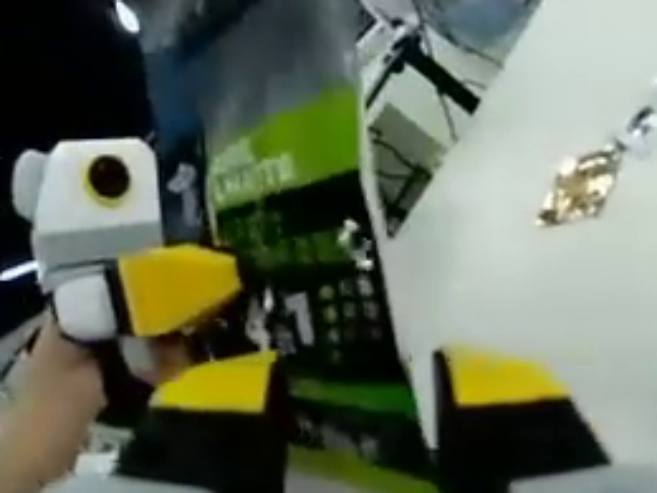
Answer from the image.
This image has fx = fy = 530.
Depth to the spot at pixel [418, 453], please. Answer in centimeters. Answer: About 10.8 centimeters from the camera.
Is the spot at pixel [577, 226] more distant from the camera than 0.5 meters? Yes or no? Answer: No.
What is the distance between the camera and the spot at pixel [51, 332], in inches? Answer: I'd estimate 10.1 inches.
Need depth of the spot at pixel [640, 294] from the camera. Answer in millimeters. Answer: It's about 237 millimeters away.
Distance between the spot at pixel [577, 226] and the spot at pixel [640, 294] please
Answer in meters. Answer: The distance is about 0.093 meters.
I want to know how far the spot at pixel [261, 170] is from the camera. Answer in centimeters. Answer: Somewhere near 13.6 centimeters.
